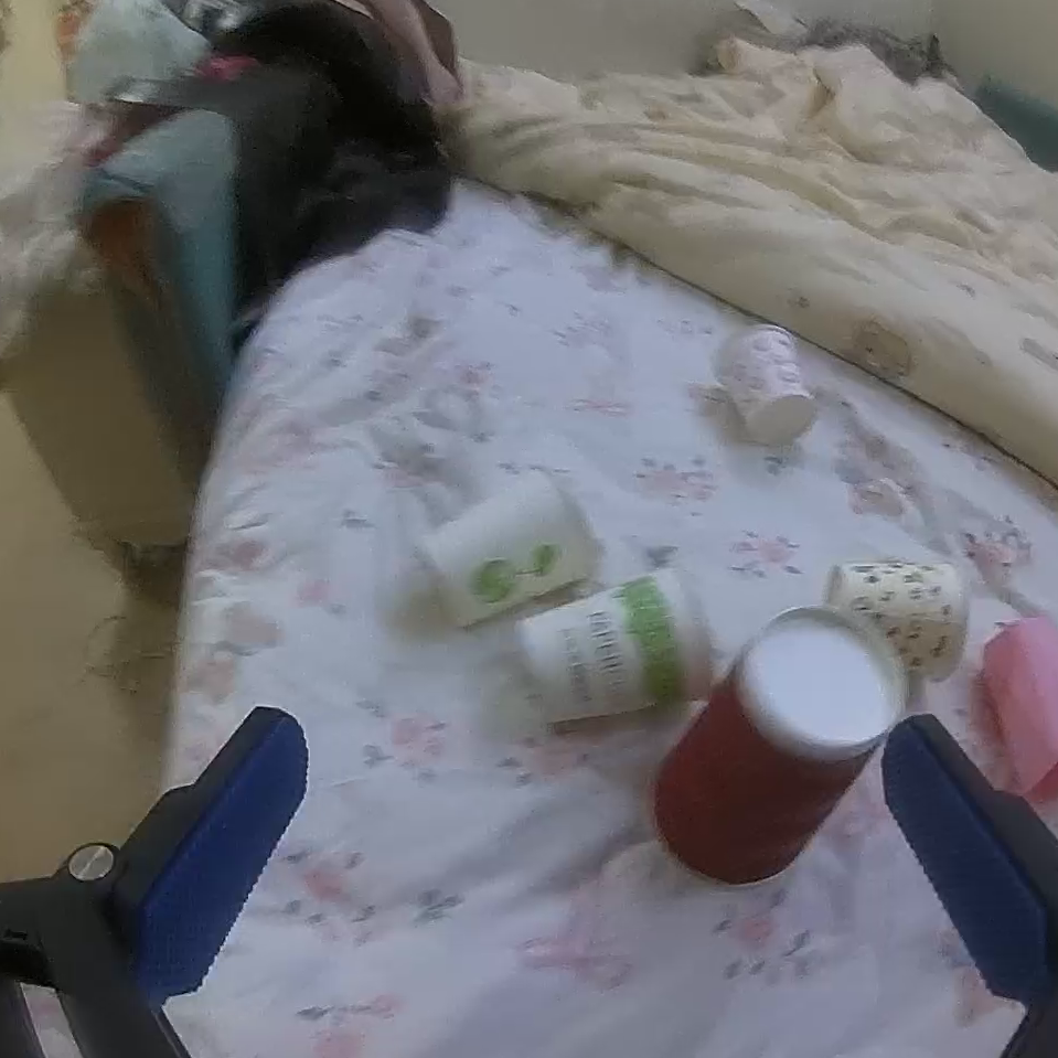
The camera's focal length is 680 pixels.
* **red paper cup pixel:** <761, 766>
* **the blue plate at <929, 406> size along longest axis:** not in frame
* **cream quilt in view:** true
